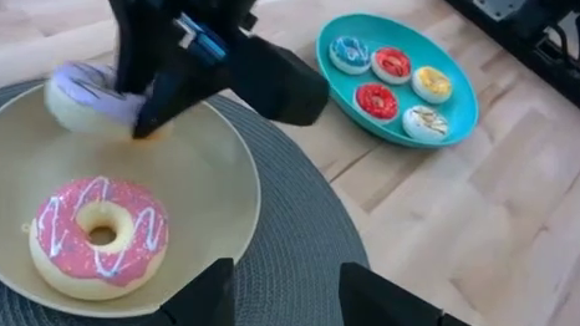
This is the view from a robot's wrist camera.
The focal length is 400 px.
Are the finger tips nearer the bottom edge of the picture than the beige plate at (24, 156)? Yes.
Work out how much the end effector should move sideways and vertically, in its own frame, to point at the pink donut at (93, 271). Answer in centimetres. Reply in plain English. Move the gripper 10.6 centimetres to the left and 6.0 centimetres down.
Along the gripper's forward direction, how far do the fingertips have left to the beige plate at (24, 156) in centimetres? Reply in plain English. About 17.1 centimetres along the axis.
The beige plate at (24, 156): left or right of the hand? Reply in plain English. Going by the photo, left.
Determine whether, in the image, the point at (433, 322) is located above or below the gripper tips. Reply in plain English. The point at (433, 322) appears below the gripper tips in the image.
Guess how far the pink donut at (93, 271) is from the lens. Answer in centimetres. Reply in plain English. Somewhere near 23.5 centimetres.
